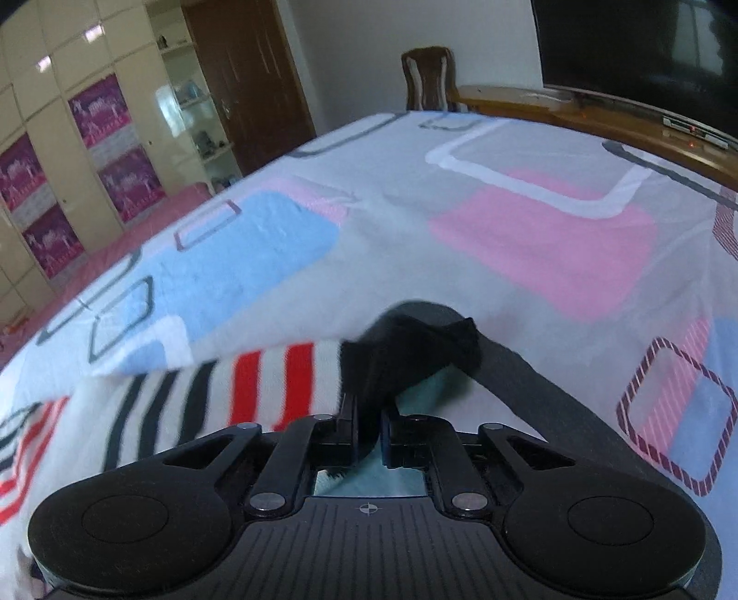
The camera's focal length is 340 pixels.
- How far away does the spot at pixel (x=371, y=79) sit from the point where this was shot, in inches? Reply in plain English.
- The camera is separated from the spot at pixel (x=371, y=79) by 83.5 in.
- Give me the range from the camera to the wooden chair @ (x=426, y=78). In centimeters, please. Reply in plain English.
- The wooden chair @ (x=426, y=78) is at a depth of 169.6 cm.
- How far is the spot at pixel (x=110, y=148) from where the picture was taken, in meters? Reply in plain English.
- The spot at pixel (x=110, y=148) appears at a camera distance of 1.650 m.
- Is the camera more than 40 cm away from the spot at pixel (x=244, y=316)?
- Nope.
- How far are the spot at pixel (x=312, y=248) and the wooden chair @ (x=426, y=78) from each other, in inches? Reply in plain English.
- Measured point to point, the spot at pixel (x=312, y=248) and the wooden chair @ (x=426, y=78) are 79.5 in apart.
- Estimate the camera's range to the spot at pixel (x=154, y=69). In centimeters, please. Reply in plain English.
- From the lens, the spot at pixel (x=154, y=69) is about 156.3 cm away.
